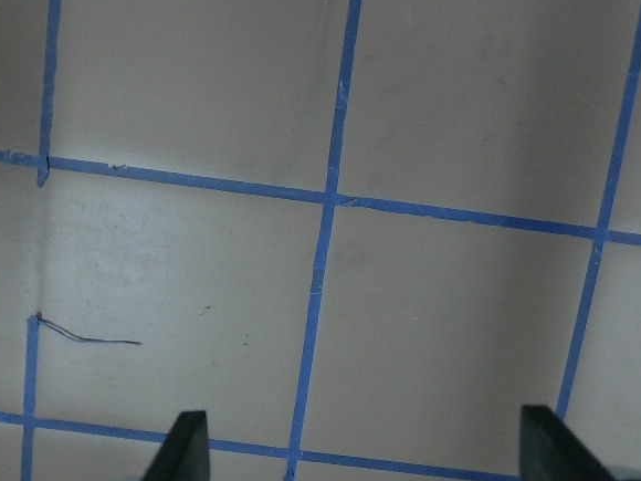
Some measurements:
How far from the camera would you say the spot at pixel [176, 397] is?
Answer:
Around 472 millimetres.
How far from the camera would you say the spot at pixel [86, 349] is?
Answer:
Around 465 millimetres.
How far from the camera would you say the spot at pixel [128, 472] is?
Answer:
Around 484 millimetres.
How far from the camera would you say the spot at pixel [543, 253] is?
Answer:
Around 450 millimetres.
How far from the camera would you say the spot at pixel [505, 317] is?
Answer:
Around 459 millimetres.
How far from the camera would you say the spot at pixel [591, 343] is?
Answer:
Around 463 millimetres.
